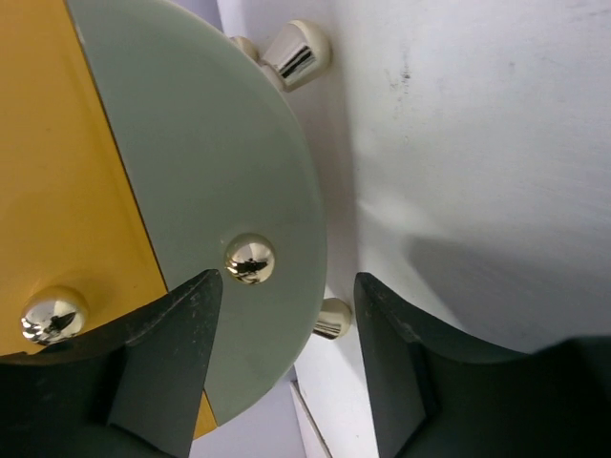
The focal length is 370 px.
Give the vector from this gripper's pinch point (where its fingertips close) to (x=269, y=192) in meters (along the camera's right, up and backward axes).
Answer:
(-0.008, 0.035, -0.009)

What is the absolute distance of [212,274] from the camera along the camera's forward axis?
13.8 centimetres

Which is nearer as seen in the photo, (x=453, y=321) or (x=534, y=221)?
(x=534, y=221)

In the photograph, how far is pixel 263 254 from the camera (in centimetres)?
16.1

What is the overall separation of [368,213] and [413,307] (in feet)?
0.26

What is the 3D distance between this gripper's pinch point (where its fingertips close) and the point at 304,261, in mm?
32

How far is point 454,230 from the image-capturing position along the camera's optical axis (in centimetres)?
12.1

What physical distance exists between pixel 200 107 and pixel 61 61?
1.71 inches

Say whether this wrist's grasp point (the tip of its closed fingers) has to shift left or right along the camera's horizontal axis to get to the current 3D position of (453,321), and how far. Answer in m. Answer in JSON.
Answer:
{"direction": "right", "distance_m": 0.061}

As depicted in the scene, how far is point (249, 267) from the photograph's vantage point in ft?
0.53

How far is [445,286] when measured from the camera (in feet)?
0.44

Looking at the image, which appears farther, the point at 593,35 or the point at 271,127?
the point at 271,127

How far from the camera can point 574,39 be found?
0.07m

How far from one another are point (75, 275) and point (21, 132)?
53 millimetres

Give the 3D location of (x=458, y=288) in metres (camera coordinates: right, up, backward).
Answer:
(0.054, -0.018, -0.127)

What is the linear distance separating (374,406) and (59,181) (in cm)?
12.6

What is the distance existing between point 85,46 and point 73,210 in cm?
5.4

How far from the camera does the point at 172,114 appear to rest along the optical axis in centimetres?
13.2

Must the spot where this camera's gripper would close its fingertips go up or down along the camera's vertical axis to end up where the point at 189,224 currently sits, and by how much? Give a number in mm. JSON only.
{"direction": "up", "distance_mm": 21}

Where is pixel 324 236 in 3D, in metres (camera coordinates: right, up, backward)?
(0.011, -0.001, -0.180)

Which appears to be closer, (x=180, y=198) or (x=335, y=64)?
(x=180, y=198)

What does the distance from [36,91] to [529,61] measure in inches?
5.37

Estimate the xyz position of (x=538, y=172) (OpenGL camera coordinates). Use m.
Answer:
(0.055, 0.015, -0.086)

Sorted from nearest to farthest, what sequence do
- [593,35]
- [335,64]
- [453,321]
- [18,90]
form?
1. [593,35]
2. [18,90]
3. [453,321]
4. [335,64]

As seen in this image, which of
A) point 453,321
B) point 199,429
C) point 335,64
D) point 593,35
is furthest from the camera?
point 199,429

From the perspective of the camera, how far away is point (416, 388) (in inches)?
2.72

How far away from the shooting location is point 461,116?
105 mm
